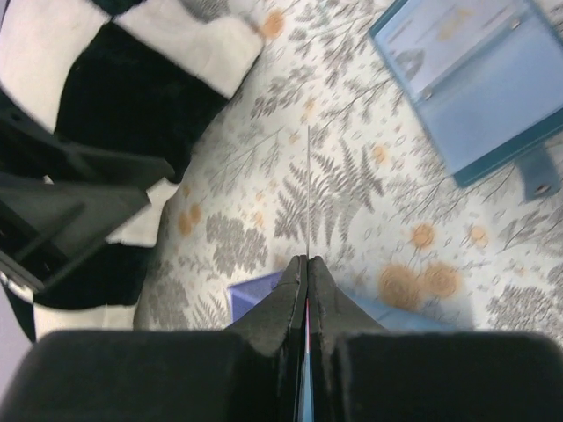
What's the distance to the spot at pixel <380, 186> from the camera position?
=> The camera is 33.7cm from the spot at pixel <380, 186>.
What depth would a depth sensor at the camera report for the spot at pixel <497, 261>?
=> The depth is 27.1cm.
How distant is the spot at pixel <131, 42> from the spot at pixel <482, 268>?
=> It's about 39.3cm.
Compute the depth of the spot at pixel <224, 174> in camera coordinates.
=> I'd say 50.5cm.
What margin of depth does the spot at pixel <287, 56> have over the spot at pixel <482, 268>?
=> Looks like 12.2cm.
